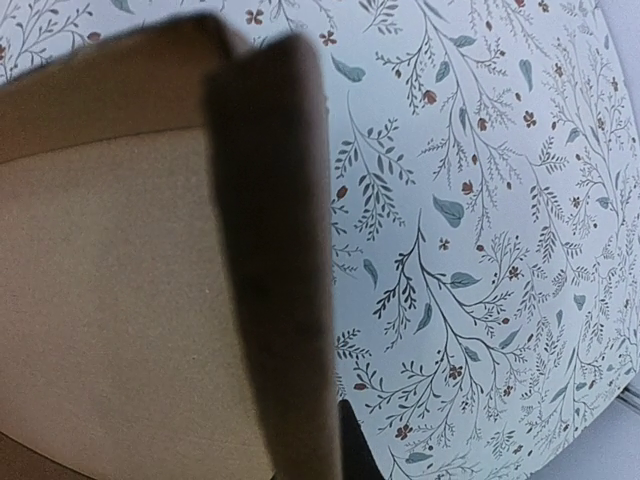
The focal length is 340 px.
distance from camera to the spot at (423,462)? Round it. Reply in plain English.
Roughly 30 centimetres.
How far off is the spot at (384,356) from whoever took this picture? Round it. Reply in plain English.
26 centimetres.
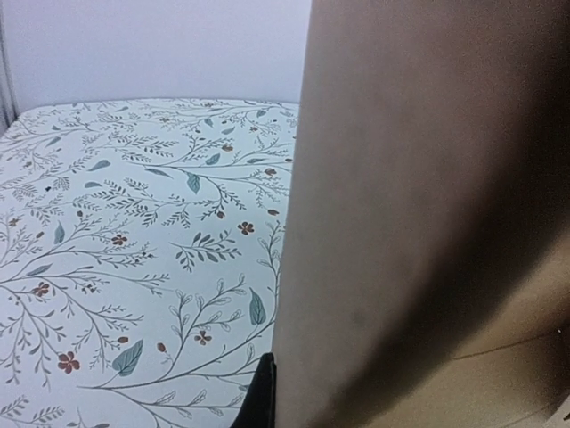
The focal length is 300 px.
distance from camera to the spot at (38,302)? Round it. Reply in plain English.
Roughly 19 centimetres.
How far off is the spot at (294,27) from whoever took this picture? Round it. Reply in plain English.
47 centimetres.
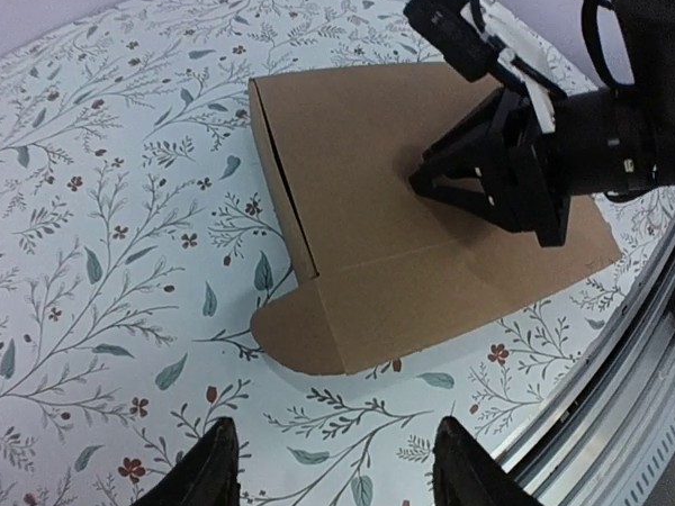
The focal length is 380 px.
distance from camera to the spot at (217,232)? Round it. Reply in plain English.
Roughly 29 centimetres.
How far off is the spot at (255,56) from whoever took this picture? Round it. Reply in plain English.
39 centimetres.
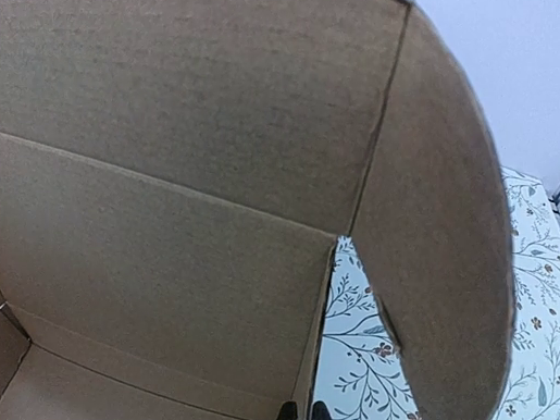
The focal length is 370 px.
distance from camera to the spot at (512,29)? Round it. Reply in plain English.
Roughly 42 centimetres.
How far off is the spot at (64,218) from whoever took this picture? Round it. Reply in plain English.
15 centimetres.
